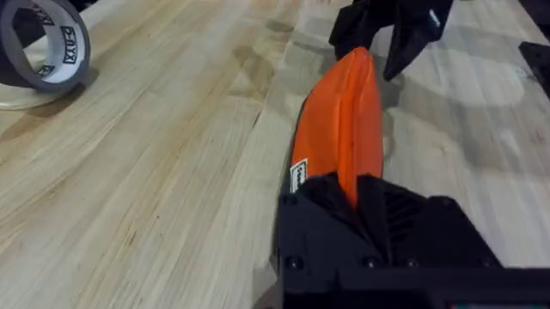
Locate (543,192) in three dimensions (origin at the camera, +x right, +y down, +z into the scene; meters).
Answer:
(0.279, 0.036, 0.322)

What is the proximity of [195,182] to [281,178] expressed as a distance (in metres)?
0.080

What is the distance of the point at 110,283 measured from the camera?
8.76 inches

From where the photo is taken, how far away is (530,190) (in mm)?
323

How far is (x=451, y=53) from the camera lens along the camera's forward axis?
501 mm

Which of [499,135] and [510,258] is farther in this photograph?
[499,135]

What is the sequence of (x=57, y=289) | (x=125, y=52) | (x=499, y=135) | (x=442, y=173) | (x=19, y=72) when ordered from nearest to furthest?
(x=57, y=289), (x=19, y=72), (x=442, y=173), (x=499, y=135), (x=125, y=52)

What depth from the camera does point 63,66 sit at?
13.30 inches

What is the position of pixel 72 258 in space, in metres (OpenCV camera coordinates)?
(-0.148, 0.075, 0.231)

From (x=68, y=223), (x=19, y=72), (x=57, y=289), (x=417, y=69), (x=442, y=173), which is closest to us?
(x=57, y=289)

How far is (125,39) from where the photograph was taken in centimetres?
43.5

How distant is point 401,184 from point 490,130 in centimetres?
16.8

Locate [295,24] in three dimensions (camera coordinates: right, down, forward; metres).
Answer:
(0.037, -0.218, 0.513)

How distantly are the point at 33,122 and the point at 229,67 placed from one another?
0.739 feet

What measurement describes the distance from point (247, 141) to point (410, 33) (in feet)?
0.621

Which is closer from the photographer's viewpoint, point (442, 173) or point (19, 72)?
point (19, 72)

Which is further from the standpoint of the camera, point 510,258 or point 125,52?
point 125,52

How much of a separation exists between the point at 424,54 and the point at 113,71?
1.479ft

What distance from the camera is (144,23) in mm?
469

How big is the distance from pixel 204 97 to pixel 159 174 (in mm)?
120

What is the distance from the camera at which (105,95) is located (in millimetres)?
353

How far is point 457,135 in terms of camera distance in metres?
0.369

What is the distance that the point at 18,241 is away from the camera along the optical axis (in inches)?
9.30
